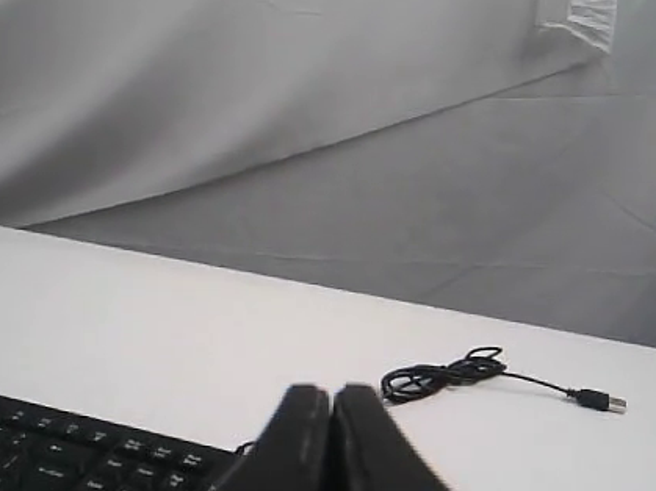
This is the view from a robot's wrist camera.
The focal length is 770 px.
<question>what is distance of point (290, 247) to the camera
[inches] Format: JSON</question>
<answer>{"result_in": 46.3}</answer>
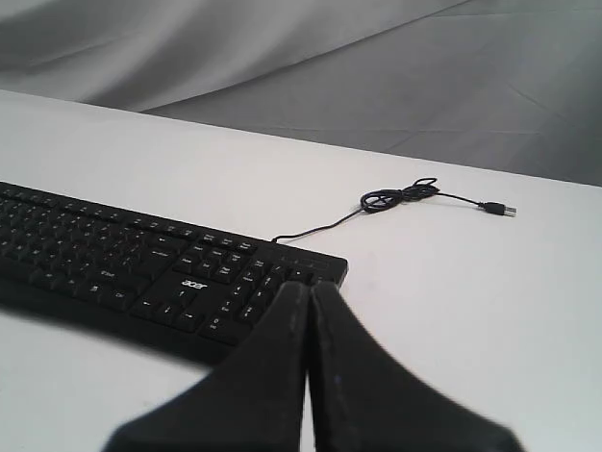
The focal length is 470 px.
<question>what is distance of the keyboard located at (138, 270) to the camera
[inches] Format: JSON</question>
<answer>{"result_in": 16.0}</answer>
